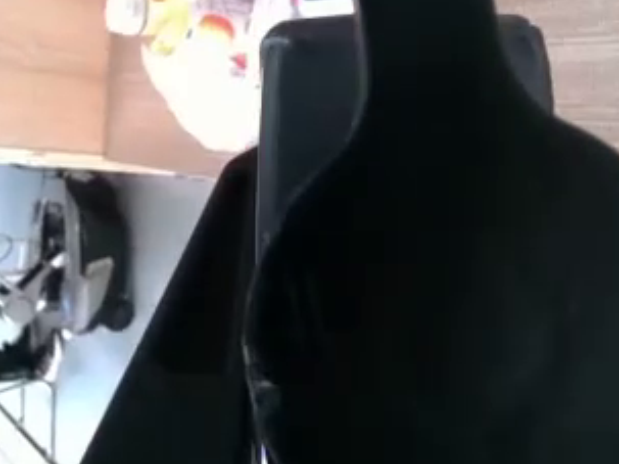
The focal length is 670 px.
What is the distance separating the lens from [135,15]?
0.57 metres

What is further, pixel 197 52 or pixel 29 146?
pixel 29 146

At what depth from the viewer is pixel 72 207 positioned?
239.2cm

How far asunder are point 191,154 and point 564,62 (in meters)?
0.49

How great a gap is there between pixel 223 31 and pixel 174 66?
0.191 ft

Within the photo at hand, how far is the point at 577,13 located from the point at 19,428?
333.8cm

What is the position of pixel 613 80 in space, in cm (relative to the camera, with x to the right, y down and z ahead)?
(18.6, -9.3, 40.1)

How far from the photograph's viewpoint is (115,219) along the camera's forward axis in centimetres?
246.0

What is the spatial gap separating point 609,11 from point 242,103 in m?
0.35

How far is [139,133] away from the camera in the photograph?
3.012 feet

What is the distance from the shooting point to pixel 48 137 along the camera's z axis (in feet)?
3.21

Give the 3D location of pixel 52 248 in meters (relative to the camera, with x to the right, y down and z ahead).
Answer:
(-0.979, 0.059, 2.549)

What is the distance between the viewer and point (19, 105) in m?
0.94

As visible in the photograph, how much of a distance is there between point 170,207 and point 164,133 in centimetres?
143.6

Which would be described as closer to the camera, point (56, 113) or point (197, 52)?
point (197, 52)

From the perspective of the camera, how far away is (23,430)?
318.6cm

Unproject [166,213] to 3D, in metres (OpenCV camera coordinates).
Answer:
(-0.486, -0.066, 2.276)

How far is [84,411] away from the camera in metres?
2.79

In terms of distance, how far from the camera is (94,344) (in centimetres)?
273.1

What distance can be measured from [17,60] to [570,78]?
0.78 m
